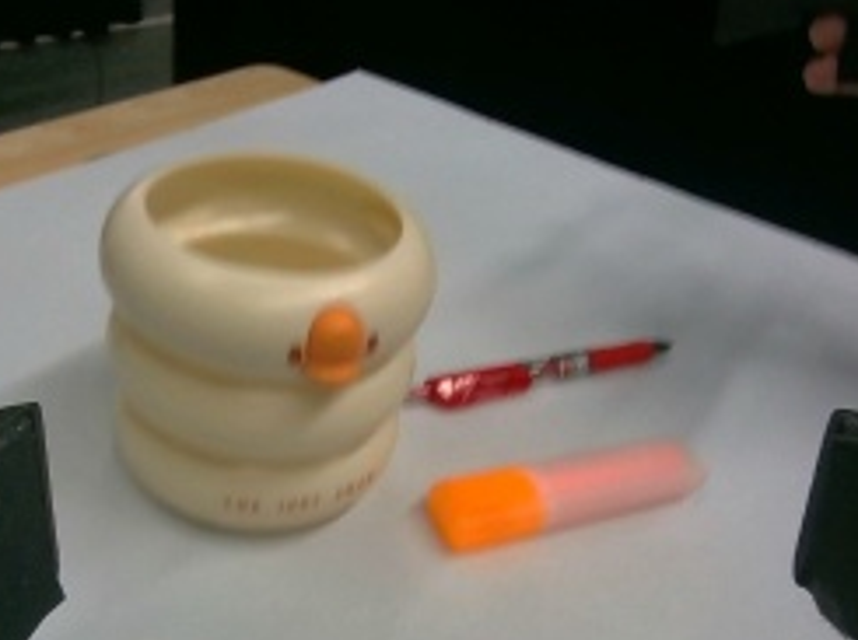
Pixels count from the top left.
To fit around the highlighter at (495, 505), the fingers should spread 1.0 inches.
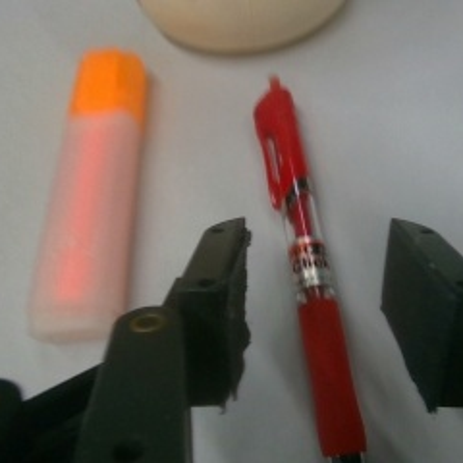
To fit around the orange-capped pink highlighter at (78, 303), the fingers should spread 1.1 inches.
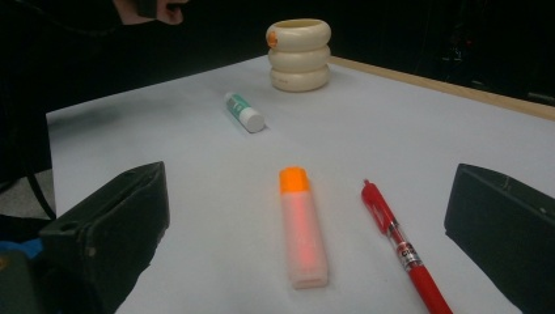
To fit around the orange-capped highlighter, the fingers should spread 1.0 inches.
